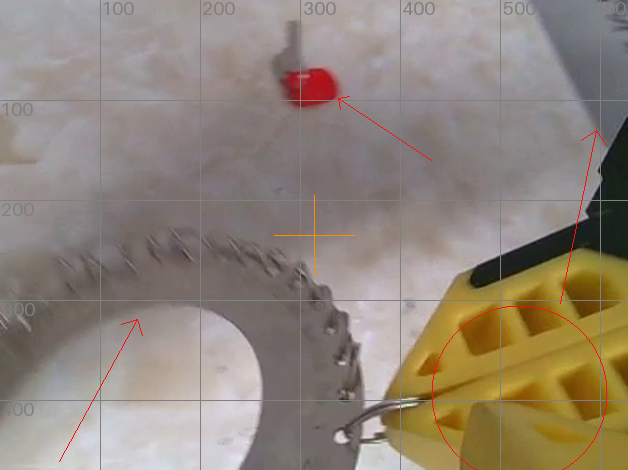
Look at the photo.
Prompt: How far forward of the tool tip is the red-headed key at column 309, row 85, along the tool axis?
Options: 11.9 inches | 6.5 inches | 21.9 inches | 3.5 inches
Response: 11.9 inches

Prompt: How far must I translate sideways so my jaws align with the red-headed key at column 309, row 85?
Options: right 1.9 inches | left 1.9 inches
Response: right 1.9 inches

